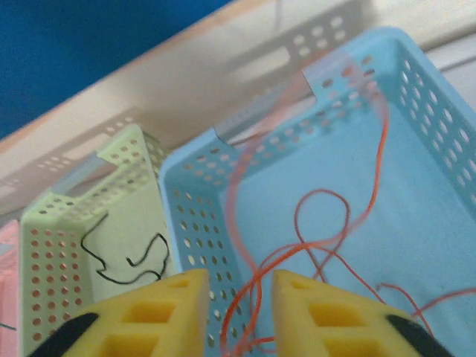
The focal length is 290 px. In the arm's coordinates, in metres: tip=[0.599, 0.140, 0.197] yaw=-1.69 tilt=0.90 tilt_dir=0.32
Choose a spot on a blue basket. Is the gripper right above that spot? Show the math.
Blue basket: at (415, 242)
Spot straight below the gripper: (339, 278)
Error right in the picture ≈ 0.057 m
Error up in the picture ≈ 0.027 m
Picture right, in the arm's axes = (cos(yaw), sin(yaw)) = (cos(-1.69), sin(-1.69)) = (-0.119, -0.993)
Picture up, in the arm's axes = (-sin(yaw), cos(yaw)) = (0.993, -0.119)
Move = error right * picture right + error up * picture up = 0.057 * (-0.119, -0.993) + 0.027 * (0.993, -0.119) = (0.020, -0.060) m
Goal = tip + move = (0.599, 0.140) + (0.020, -0.060) = (0.619, 0.080) m
Distance to move = sqrt(0.020^2 + (-0.060)^2) = 0.063 m
Lined up (within 0.02 m)? 0.063 >= 0.02, so no
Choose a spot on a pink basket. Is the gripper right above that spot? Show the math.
Pink basket: at (10, 232)
Spot straight below the gripper: (339, 278)
Error right in the picture ≈ -0.381 m
Error up in the picture ≈ 0.052 m
Picture right, in the arm's axes = (cos(yaw), sin(yaw)) = (cos(-1.69), sin(-1.69)) = (-0.119, -0.993)
Picture up, in the arm's axes = (-sin(yaw), cos(yaw)) = (0.993, -0.119)
Move = error right * picture right + error up * picture up = -0.381 * (-0.119, -0.993) + 0.052 * (0.993, -0.119) = (0.097, 0.372) m
Goal = tip + move = (0.599, 0.140) + (0.097, 0.372) = (0.696, 0.512) m
Distance to move = sqrt(0.097^2 + 0.372^2) = 0.384 m
Lined up (within 0.02 m)? 0.384 >= 0.02, so no
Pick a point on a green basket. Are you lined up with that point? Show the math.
Green basket: at (62, 282)
Spot straight below the gripper: (339, 278)
Error right in the picture ≈ -0.315 m
Error up in the picture ≈ -0.007 m
Picture right, in the arm's axes = (cos(yaw), sin(yaw)) = (cos(-1.69), sin(-1.69)) = (-0.119, -0.993)
Picture up, in the arm's axes = (-sin(yaw), cos(yaw)) = (0.993, -0.119)
Move = error right * picture right + error up * picture up = -0.315 * (-0.119, -0.993) + (-0.007) * (0.993, -0.119) = (0.031, 0.314) m
Goal = tip + move = (0.599, 0.140) + (0.031, 0.314) = (0.630, 0.454) m
Distance to move = sqrt(0.031^2 + 0.314^2) = 0.316 m
Lined up (within 0.02 m)? 0.316 >= 0.02, so no
